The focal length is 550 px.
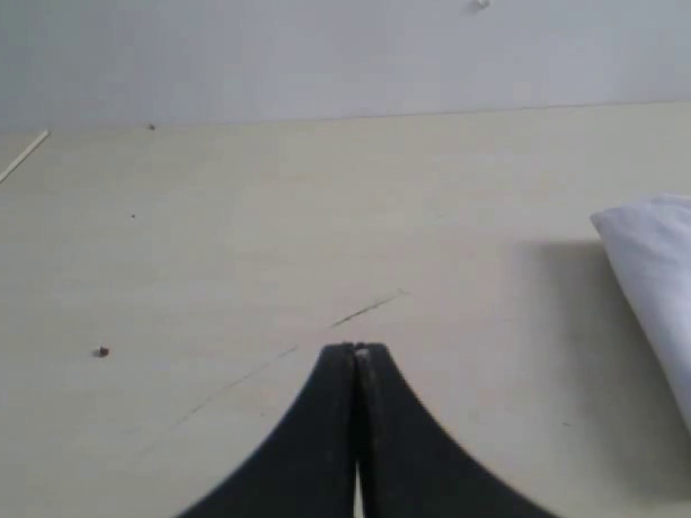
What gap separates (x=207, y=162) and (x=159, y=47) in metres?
0.139

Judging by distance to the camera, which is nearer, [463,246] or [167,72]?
[463,246]

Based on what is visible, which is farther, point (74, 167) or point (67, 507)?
point (74, 167)

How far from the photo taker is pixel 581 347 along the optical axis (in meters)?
0.353

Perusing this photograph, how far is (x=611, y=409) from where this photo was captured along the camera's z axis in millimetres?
316

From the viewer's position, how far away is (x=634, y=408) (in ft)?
1.035

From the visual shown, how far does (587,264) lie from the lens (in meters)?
0.420

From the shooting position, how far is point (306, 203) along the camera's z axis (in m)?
0.510

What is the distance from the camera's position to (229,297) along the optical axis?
408 mm

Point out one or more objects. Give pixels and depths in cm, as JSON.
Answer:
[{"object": "white T-shirt", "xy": [666, 285], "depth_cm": 32.3}, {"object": "scratch", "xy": [364, 310], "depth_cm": 38.9}]

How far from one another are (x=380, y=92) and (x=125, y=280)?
369 mm

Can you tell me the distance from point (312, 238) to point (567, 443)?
248 mm

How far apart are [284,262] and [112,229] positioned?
168mm

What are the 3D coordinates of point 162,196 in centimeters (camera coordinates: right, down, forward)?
(-17.5, -6.0, 53.3)

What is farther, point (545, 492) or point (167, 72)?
point (167, 72)

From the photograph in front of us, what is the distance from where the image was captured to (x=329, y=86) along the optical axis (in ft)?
2.085

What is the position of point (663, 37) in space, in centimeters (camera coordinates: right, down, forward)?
(35.7, -24.9, 61.8)

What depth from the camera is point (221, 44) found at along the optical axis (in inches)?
23.67
